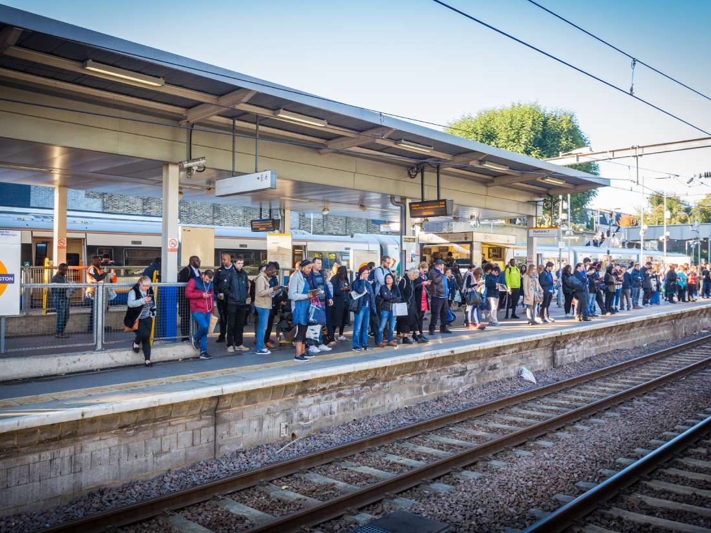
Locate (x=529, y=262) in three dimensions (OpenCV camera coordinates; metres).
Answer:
(5.42, -0.13, 18.35)

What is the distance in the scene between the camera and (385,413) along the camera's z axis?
9882 millimetres

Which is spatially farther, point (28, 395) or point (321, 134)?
point (321, 134)

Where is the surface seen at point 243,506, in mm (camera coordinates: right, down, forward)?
(-1124, 2409, 5944)

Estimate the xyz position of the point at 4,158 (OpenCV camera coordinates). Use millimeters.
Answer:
(-7284, -2247, 12277)

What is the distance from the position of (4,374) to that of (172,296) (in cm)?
283

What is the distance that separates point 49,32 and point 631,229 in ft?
216

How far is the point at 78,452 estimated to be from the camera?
6228 mm

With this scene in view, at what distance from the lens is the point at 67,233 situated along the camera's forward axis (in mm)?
17862

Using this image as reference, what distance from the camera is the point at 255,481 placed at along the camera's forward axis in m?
6.55

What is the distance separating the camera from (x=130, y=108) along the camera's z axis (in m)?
10.8

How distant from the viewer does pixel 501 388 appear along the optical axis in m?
11.7

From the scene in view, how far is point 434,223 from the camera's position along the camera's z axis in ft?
116

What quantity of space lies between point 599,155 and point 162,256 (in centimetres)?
1459

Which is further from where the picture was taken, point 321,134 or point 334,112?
point 321,134

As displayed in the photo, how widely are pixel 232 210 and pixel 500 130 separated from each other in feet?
75.0

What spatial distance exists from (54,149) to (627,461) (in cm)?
1067

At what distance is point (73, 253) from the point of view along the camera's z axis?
18394mm

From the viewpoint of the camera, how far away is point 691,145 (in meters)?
17.4

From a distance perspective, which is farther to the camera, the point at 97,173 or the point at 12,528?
the point at 97,173

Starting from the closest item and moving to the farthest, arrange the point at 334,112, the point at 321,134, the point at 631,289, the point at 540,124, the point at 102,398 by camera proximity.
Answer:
the point at 102,398 → the point at 334,112 → the point at 321,134 → the point at 631,289 → the point at 540,124

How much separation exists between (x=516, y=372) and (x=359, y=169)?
21.7 ft

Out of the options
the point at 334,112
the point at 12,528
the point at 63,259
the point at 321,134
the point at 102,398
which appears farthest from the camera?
the point at 63,259
